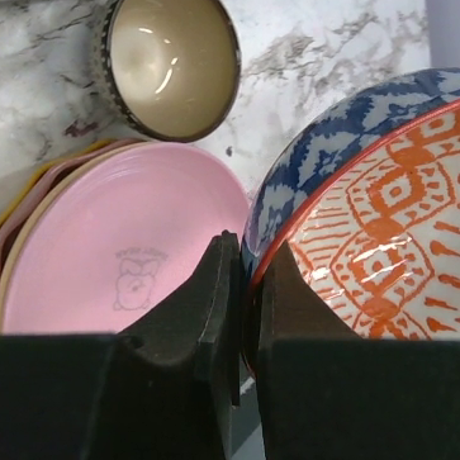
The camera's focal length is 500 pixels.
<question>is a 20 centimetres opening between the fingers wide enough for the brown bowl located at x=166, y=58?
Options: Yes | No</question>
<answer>Yes</answer>
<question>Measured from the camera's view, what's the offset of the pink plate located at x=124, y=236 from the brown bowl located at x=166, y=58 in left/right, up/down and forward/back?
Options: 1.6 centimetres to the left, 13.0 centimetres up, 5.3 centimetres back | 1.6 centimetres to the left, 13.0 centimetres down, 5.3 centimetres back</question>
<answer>1.6 centimetres to the left, 13.0 centimetres down, 5.3 centimetres back</answer>
